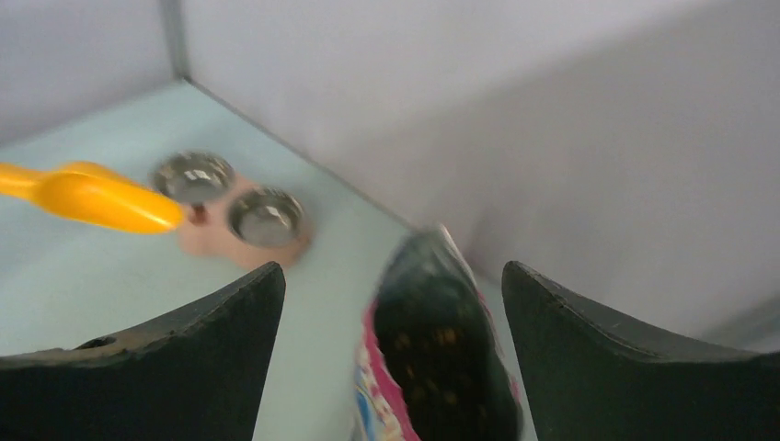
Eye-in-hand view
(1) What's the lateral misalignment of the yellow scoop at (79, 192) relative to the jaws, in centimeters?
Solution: 29.7 cm left or so.
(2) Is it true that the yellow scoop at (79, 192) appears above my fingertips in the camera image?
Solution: Yes.
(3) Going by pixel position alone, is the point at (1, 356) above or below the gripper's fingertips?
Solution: The point at (1, 356) appears below the gripper's fingertips in the shot.
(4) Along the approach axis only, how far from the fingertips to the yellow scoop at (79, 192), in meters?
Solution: The yellow scoop at (79, 192): 0.176 m.
